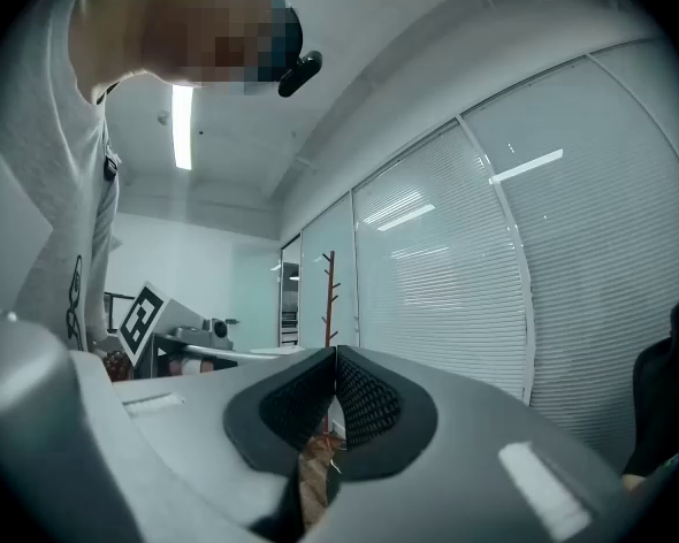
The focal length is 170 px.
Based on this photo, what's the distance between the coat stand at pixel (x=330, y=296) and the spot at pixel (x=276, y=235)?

236.8 cm

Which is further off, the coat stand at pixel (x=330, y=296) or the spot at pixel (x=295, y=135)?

The spot at pixel (x=295, y=135)

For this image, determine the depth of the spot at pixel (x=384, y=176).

140.0 cm

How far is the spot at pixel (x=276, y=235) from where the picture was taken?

329.8 cm

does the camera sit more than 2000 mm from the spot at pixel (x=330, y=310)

No

